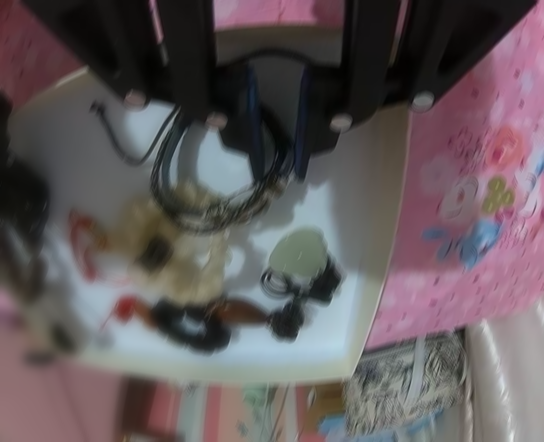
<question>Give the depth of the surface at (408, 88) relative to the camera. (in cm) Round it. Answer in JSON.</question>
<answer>{"estimate_cm": 6}</answer>
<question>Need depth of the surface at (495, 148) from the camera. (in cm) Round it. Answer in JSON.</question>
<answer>{"estimate_cm": 12}</answer>
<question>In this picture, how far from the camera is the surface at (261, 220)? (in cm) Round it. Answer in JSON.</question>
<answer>{"estimate_cm": 15}</answer>
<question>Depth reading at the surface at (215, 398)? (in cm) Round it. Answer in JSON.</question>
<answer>{"estimate_cm": 70}</answer>
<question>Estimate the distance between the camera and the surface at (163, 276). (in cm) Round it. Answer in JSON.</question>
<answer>{"estimate_cm": 15}</answer>
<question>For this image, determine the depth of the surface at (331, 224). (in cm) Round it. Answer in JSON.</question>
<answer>{"estimate_cm": 15}</answer>
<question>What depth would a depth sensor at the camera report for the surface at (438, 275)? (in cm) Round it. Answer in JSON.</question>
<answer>{"estimate_cm": 16}</answer>
